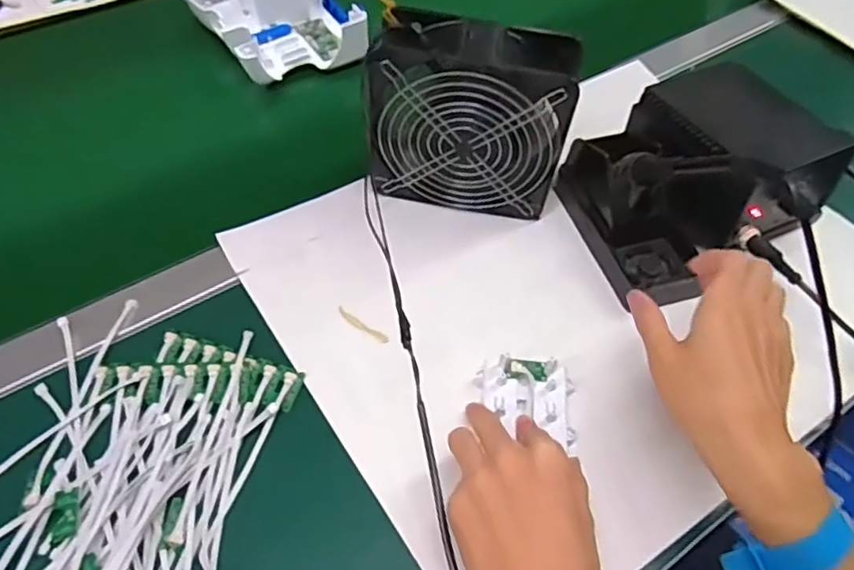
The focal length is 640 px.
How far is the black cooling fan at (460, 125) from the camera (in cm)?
51.6
